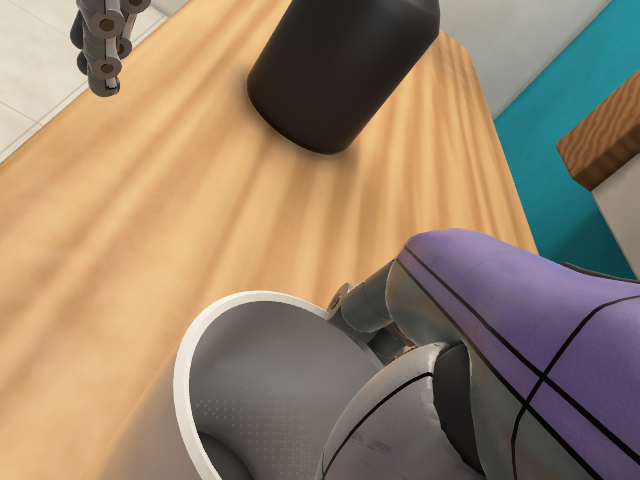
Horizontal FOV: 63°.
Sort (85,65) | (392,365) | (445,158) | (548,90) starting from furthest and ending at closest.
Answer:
(548,90) → (445,158) → (85,65) → (392,365)

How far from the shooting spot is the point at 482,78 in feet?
9.53

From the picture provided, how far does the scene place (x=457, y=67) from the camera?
5.486 feet

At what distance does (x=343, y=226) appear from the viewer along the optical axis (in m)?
0.69

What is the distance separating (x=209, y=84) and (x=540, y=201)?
190.1cm

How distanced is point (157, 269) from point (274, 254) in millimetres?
142

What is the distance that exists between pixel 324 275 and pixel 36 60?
1962 millimetres

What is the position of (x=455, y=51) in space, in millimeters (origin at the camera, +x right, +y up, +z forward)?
(468, 651, 1813)

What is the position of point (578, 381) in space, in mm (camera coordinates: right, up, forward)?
(31, -17, 64)

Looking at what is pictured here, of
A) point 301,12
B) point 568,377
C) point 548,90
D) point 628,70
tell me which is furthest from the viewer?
point 548,90

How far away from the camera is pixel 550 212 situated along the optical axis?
2.18 meters

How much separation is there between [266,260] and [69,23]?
7.456 ft

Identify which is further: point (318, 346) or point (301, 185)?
point (301, 185)

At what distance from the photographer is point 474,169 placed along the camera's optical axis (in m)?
1.13

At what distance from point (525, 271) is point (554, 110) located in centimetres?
276.0

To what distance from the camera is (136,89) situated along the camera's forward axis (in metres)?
0.62

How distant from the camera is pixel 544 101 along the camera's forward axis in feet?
8.75

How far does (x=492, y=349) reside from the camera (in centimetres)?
7.8

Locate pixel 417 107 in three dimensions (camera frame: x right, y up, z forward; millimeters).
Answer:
(220, 298, 1184)

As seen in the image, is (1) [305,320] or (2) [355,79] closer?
(1) [305,320]

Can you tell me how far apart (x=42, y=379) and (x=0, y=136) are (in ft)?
5.43

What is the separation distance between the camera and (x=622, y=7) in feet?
8.16

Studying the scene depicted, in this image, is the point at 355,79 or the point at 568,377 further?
the point at 355,79
